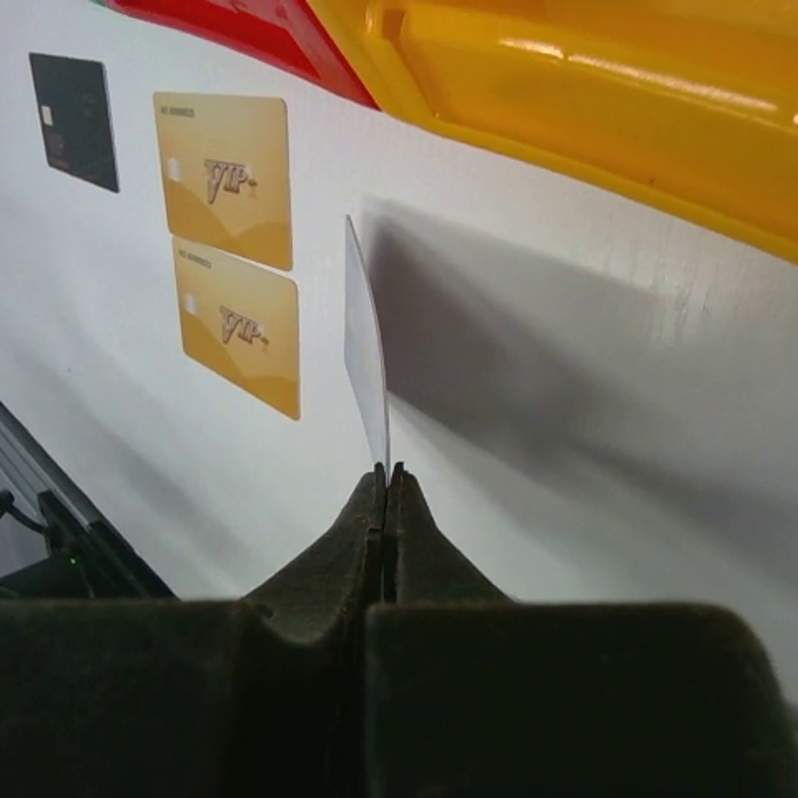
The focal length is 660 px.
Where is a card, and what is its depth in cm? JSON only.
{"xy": [223, 145], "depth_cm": 22.8}
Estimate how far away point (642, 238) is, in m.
0.134
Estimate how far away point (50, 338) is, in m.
0.428
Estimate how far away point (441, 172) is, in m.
0.165
